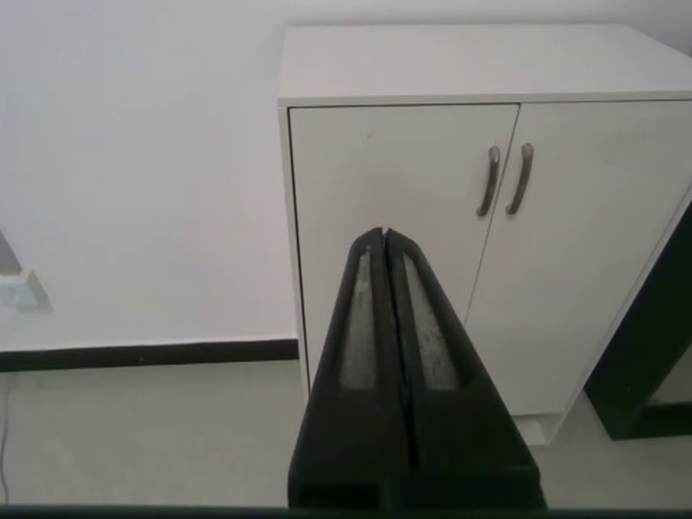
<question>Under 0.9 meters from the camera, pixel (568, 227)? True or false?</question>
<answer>True</answer>
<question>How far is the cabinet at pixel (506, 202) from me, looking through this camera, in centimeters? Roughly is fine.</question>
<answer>62 centimeters</answer>
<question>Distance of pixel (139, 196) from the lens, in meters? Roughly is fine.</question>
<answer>0.90 meters</answer>
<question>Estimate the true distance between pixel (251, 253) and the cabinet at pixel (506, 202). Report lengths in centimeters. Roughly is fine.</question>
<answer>57 centimeters</answer>
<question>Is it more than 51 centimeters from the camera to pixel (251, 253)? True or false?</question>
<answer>True</answer>
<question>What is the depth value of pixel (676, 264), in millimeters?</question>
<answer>859 millimeters</answer>
